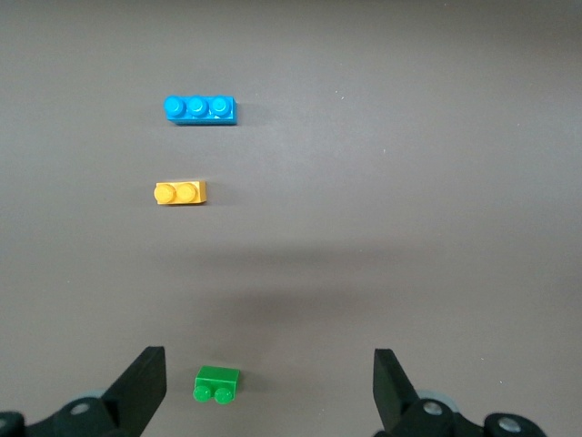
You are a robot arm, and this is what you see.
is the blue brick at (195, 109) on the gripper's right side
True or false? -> false
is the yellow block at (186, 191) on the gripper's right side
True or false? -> false
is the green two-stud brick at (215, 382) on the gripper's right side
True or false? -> false
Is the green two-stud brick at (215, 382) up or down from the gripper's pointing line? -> down
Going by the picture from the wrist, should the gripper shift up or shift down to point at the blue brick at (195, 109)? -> up
